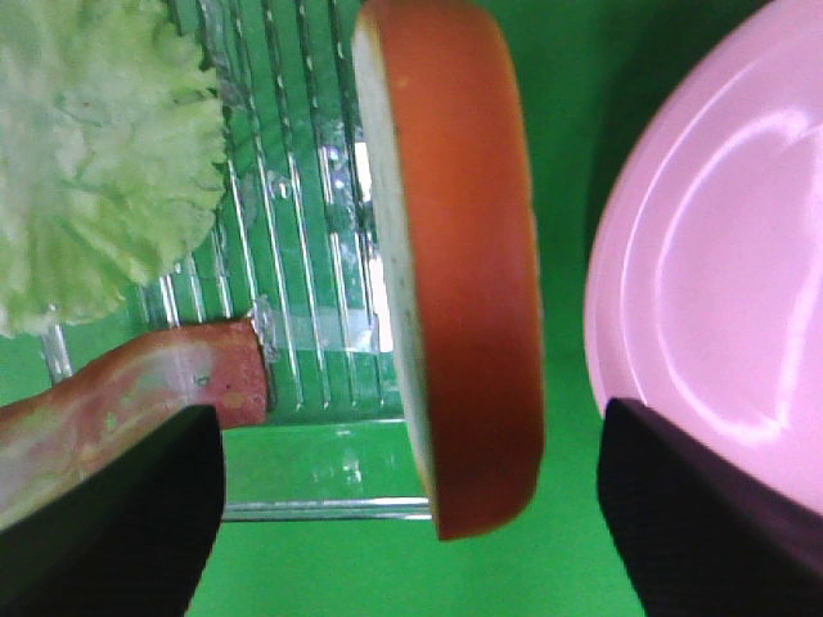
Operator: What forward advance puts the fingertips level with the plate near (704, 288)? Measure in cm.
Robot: 9.8 cm
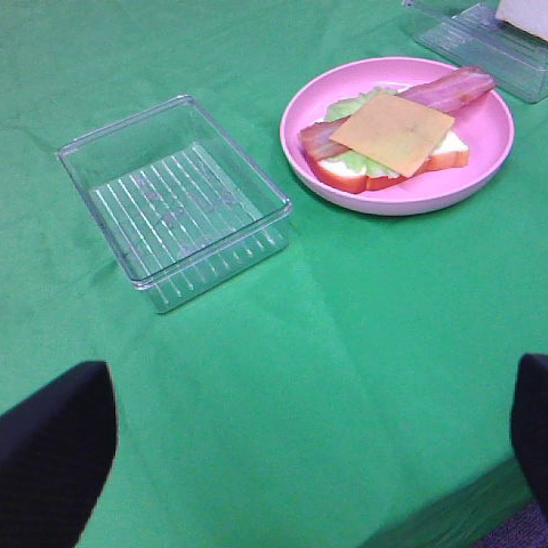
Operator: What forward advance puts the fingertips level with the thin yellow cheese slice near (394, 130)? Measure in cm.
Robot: 41.5 cm
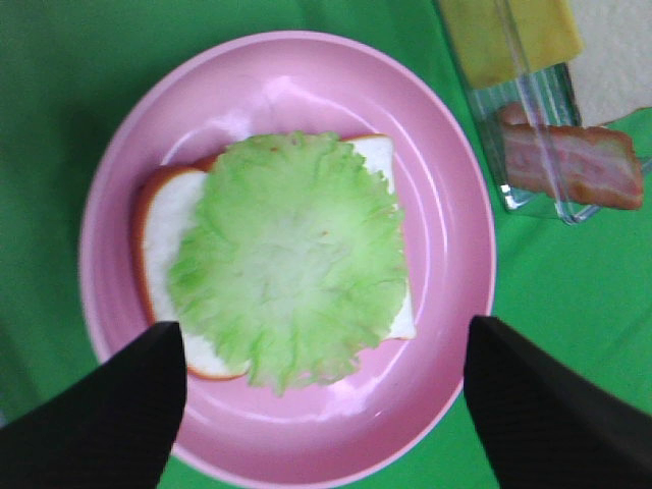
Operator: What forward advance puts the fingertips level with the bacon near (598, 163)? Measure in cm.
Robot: 14.8 cm
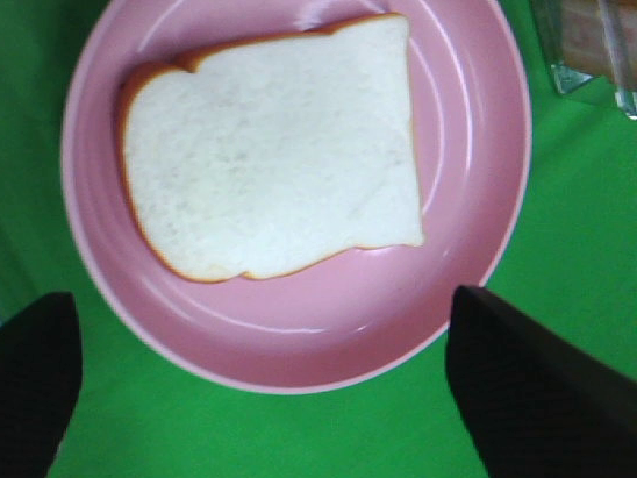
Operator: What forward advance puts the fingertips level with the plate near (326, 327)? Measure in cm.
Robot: 13.3 cm
